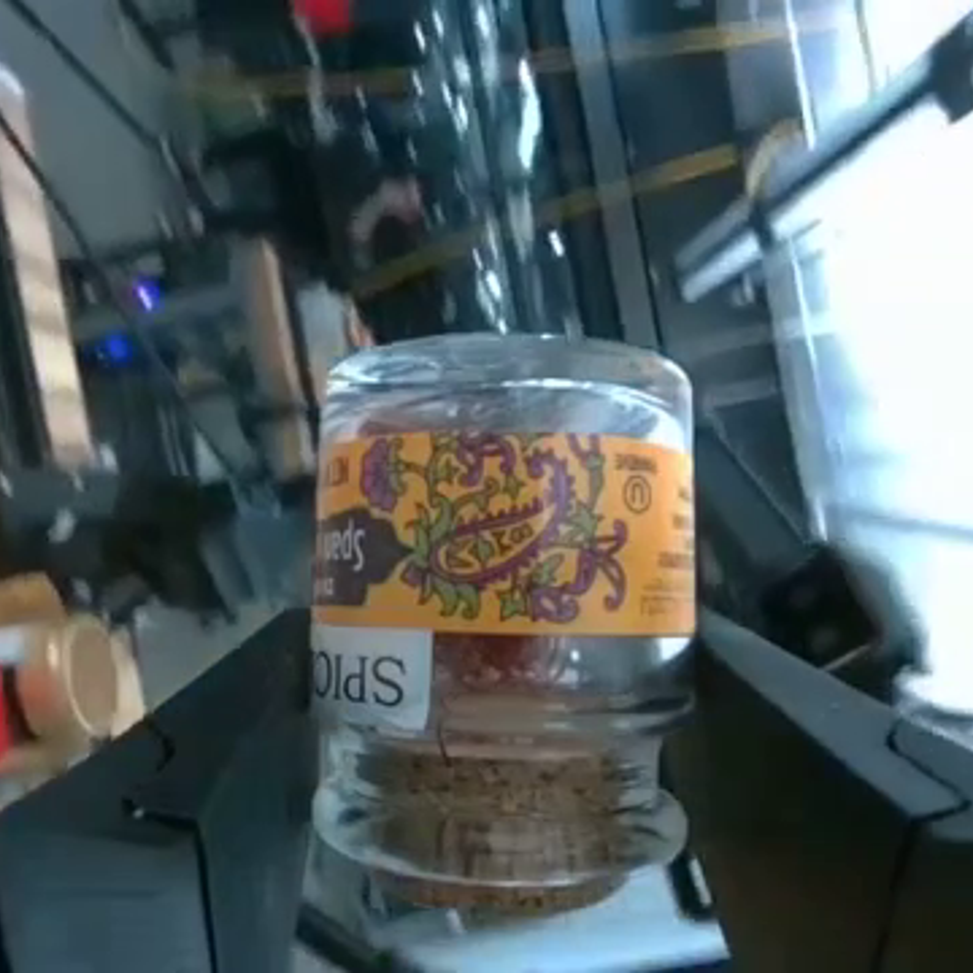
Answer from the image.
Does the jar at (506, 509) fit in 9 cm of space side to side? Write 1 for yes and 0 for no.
1
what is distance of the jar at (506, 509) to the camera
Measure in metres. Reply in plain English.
From the lens, the jar at (506, 509) is about 0.084 m away.
